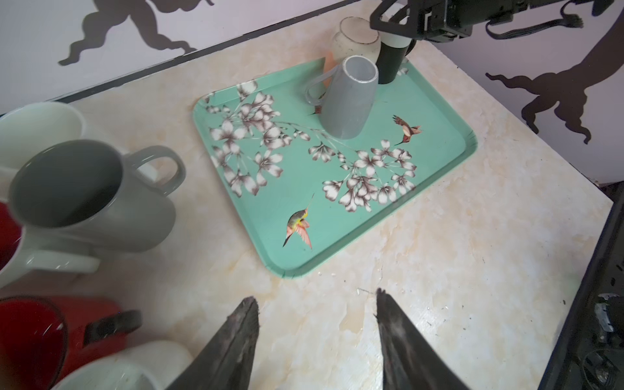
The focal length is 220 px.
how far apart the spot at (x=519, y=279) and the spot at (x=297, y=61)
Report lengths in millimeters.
529 millimeters

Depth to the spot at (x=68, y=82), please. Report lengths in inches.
13.6 inches

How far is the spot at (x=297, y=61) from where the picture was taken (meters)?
0.448 meters

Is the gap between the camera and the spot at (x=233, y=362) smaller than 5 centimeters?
nope

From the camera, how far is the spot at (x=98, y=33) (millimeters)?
335 millimeters

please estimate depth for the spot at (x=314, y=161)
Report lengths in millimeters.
360 millimeters

